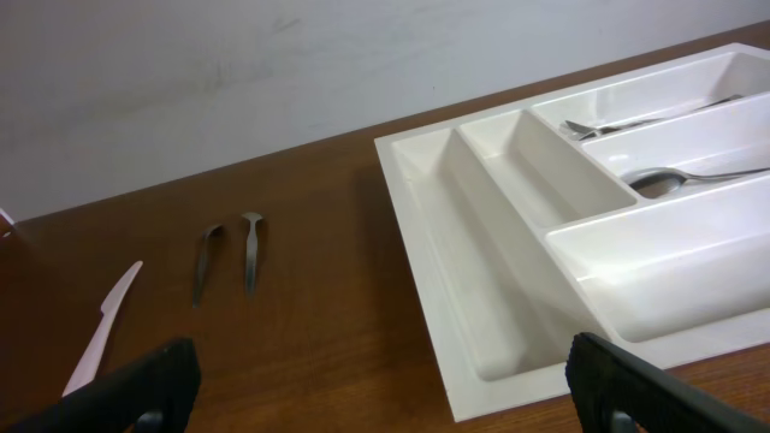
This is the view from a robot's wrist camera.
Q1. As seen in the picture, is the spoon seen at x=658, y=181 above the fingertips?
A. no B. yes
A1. B.

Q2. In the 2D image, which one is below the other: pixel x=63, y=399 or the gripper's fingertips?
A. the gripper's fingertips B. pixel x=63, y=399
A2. B.

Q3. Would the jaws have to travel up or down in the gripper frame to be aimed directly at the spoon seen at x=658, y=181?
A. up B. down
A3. B.

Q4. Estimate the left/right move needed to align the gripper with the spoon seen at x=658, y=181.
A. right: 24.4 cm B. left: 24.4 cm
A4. A.

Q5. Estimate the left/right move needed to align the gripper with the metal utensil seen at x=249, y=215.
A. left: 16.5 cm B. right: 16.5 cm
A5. A.

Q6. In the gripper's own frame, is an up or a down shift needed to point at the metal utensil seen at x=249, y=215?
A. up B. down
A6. B.

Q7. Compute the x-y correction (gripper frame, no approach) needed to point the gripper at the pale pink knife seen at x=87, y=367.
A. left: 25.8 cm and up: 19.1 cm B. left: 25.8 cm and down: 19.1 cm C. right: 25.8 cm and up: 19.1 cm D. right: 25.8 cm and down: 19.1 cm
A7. B.

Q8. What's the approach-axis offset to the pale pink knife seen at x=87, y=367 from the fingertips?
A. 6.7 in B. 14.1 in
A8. A.

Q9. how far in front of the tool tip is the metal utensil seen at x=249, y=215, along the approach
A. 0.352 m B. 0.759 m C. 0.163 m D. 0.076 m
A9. A.

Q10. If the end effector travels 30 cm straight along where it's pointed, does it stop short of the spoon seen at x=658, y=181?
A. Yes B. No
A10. B.

